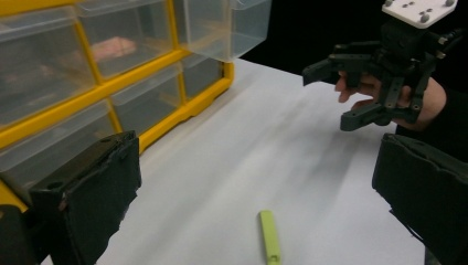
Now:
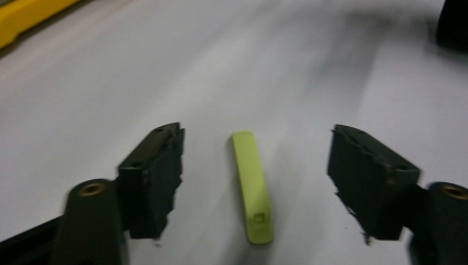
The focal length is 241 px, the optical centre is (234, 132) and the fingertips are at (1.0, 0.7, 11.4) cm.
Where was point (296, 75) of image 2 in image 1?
[299, 175]
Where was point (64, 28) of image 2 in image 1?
[164, 143]
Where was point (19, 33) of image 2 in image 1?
[145, 148]
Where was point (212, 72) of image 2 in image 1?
[248, 172]
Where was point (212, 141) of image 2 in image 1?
[248, 216]
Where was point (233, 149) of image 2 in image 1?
[260, 221]
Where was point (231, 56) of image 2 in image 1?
[260, 161]
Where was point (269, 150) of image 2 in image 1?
[281, 223]
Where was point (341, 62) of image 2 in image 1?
[327, 166]
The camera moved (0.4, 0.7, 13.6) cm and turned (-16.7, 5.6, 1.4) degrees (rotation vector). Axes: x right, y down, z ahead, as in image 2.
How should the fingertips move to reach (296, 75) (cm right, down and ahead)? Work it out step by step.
Same point in image 1: (299, 175)
Lens distortion: small
Corrected for the turn = (299, 175) rotated by (16.7, -5.6, -1.4) degrees = (274, 103)
Disparity in y = 103 − 75 = 28 px
Pixels from centre = 103 − 132 = -29 px
Depth = (focal length × move down − pixels from centre × move ahead) ÷ disparity = (241 × 0.7 − (-29) × 13.6) ÷ 28 = (168.7 − (-394.4)) ÷ 28 = 563.1 ÷ 28 = 20.1 cm
Right of the camera = (x − centre x) × depth ÷ focal length = (296 − 234) × 20.1 ÷ 241 = 5.2 cm
Down from the camera = (y − centre y) × depth ÷ focal length = (75 − 132) × 20.1 ÷ 241 = -4.8 cm
Offset = (right, down, depth) − fingertips = (5.2, -4.8, 20.1) − (1.0, 0.7, 11.4) = (4.2, -5.5, 8.7) cm
Would the fingertips close on that exact spot? no
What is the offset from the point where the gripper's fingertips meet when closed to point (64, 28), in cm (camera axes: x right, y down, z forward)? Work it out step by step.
Same point in image 1: (164, 143)
Lens distortion: small
Corrected for the turn = (164, 143) rotated by (16.7, -5.6, -1.4) degrees = (134, 73)
Disparity in x = 134 − 64 = 70 px
Pixels from centre = 134 − 234 = -100 px
Depth = (focal length × move right − pixels from centre × move ahead) ÷ disparity = (241 × 0.4 − (-100) × 13.6) ÷ 70 = (96.4 − (-1360)) ÷ 70 = 1456.4 ÷ 70 = 20.8 cm
Right of the camera ≈ -14.8 cm
Down from the camera ≈ -9.2 cm
Offset = (right, down, depth) − fingertips = (-14.8, -9.2, 20.8) − (1.0, 0.7, 11.4) = (-15.8, -9.9, 9.4) cm
Would the fingertips close on that exact spot? no
